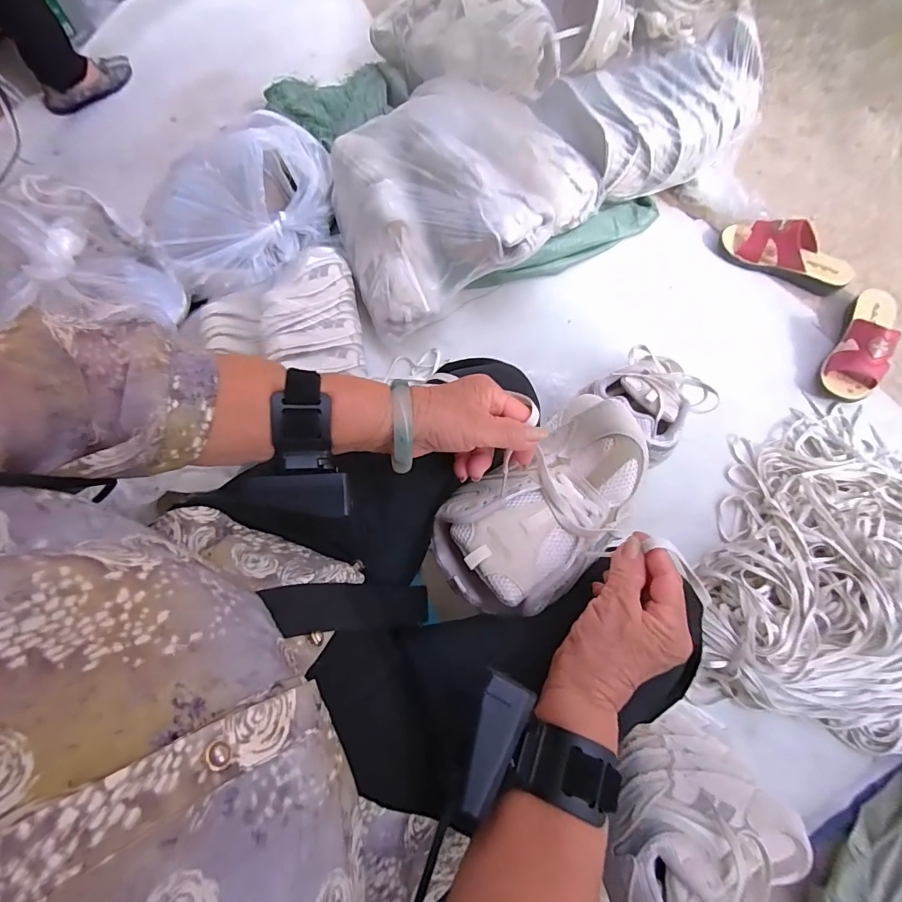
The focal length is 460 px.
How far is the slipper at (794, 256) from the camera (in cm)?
85.1
